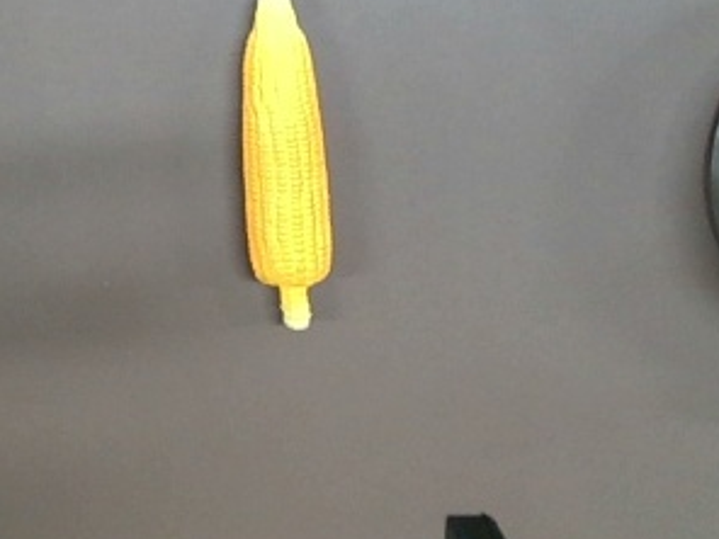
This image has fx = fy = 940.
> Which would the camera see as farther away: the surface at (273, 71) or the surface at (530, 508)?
The more distant is the surface at (530, 508).
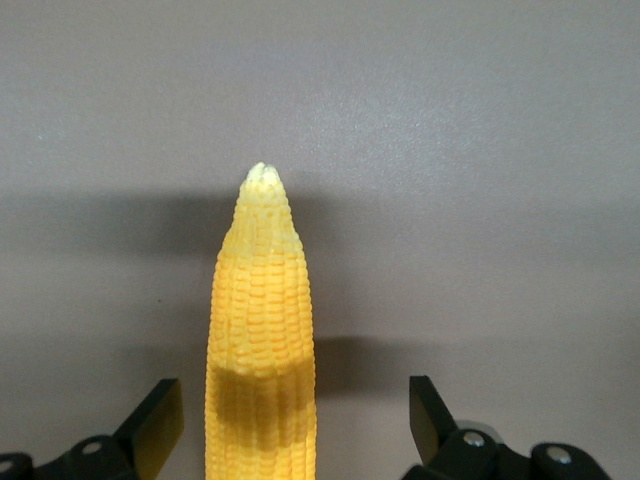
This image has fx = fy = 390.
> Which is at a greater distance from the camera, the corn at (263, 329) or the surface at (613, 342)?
The surface at (613, 342) sits farther back.
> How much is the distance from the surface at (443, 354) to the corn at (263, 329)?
They're about 9.8 cm apart.
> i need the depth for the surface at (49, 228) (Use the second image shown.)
Estimated at 18.0 cm.
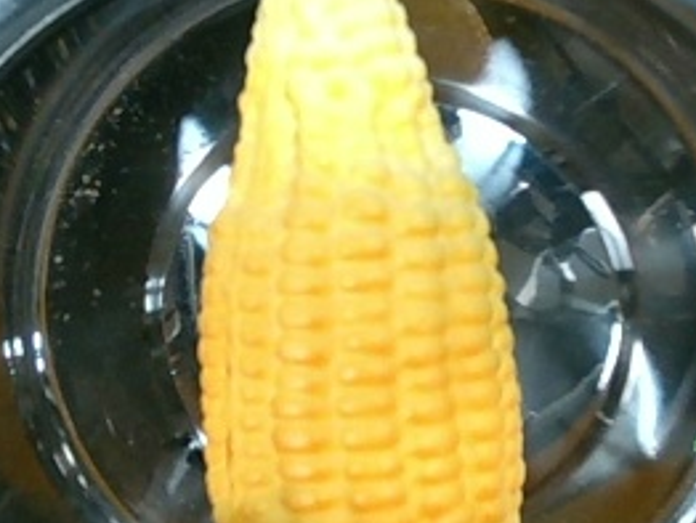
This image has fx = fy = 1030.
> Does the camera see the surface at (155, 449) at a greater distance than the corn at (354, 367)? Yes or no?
yes
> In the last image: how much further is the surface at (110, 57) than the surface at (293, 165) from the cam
by 8.1 cm
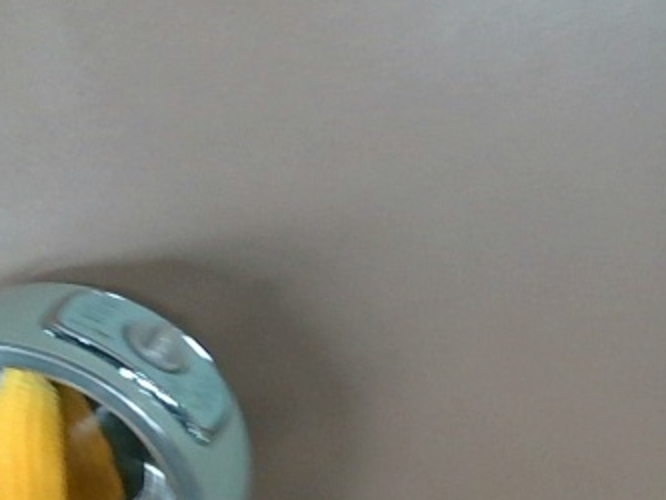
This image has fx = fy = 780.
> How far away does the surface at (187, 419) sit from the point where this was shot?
The surface at (187, 419) sits about 43.2 cm away.
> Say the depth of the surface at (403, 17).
Roughly 49.0 cm from the viewpoint.
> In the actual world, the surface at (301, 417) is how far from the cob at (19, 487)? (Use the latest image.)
About 18.6 cm.
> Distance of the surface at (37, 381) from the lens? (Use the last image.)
It's about 47.6 cm away.
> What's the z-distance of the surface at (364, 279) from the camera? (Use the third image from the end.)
Roughly 18.9 cm.
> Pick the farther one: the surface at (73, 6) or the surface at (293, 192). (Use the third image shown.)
The surface at (73, 6) is further away.
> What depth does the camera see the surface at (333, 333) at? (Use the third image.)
I'd estimate 12.8 cm.
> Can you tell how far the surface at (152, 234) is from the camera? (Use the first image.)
Depth: 58.4 cm.
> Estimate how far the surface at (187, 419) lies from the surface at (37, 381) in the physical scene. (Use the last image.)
Straight line: 10.9 cm.
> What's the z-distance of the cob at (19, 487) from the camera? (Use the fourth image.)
The camera is 46.5 cm from the cob at (19, 487).
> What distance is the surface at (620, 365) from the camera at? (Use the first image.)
I'd say 64.8 cm.
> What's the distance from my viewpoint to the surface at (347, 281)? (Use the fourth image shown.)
Depth: 52.7 cm.
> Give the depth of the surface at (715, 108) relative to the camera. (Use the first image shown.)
Approximately 60.8 cm.
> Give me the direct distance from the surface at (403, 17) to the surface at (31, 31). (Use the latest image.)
About 23.7 cm, straight-line.
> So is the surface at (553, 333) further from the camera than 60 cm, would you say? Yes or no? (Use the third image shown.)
no
